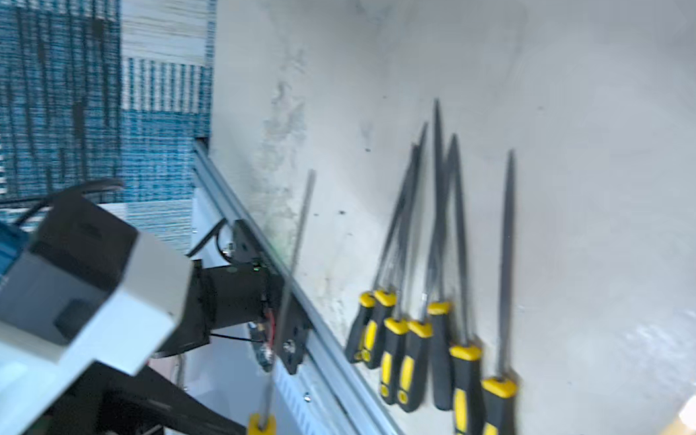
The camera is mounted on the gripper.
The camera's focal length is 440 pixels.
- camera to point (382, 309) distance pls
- 12.6 in, roughly.
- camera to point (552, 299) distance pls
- 8.5 in, roughly.
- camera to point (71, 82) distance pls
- 24.2 in, roughly.
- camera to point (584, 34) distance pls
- 7.6 in, roughly.
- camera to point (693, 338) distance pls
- 6.5 in, roughly.
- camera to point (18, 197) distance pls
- 25.4 in, roughly.
